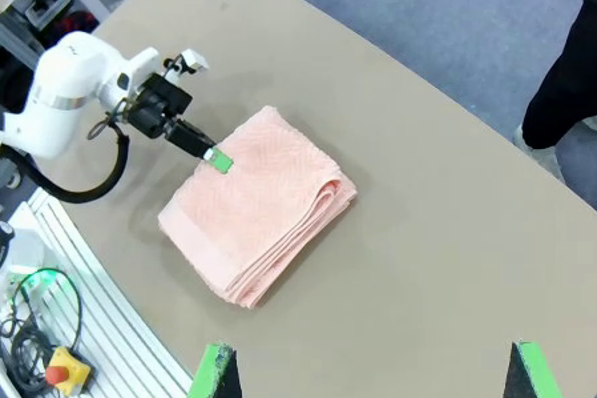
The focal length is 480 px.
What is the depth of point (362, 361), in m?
0.670
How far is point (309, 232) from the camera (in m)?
0.699
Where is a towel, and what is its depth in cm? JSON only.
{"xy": [262, 220], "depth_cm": 67.9}
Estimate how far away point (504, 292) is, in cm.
66.7
